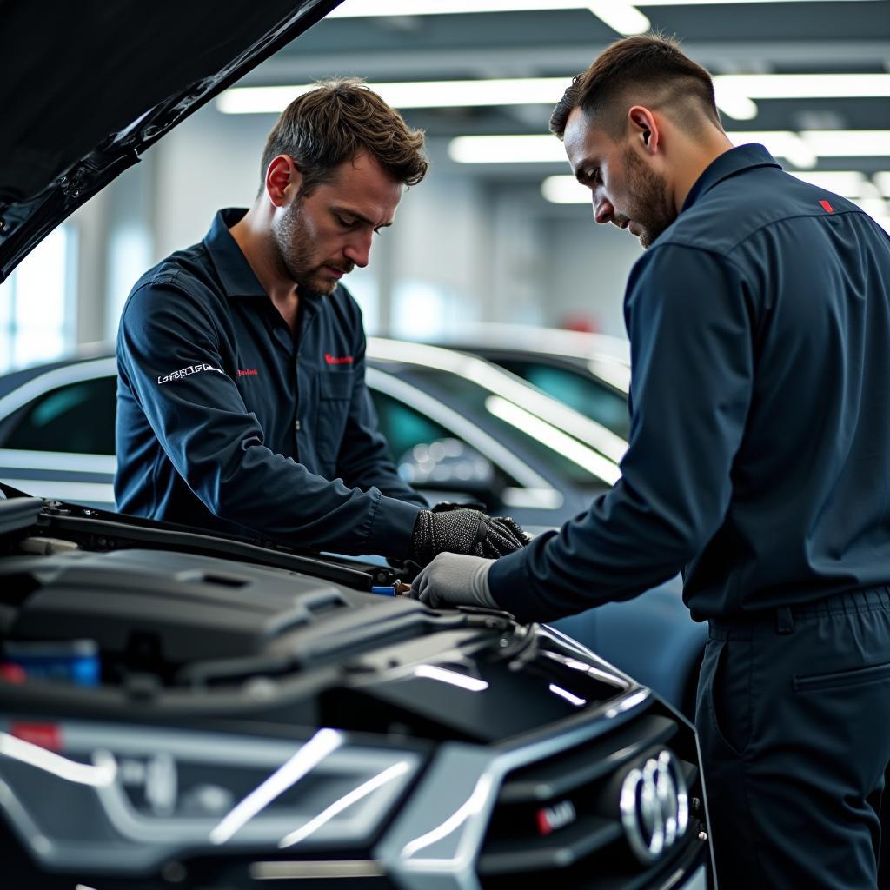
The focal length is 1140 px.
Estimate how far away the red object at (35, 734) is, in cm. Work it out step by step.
Endpoints: (8, 731), (62, 738)
Real span ≈ 4.8 cm
Span in pixels = √((62 − 8)² + (738 − 731)²) = 54 px
Distance = focal length × real span ÷ span in pixels = 1140 × 4.8 ÷ 54 = 101.3 cm
